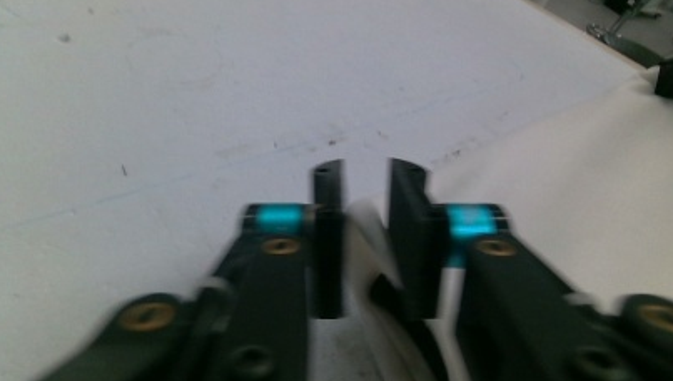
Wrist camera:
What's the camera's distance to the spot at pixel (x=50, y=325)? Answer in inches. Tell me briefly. The camera is separated from the spot at pixel (x=50, y=325) by 4.1 in.
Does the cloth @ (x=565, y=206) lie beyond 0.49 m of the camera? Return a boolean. False
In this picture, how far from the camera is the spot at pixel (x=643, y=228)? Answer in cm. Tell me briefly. The distance between the lens and the spot at pixel (x=643, y=228) is 20.9 cm.
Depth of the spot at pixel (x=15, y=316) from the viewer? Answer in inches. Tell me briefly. The spot at pixel (x=15, y=316) appears at a camera distance of 4.0 in.
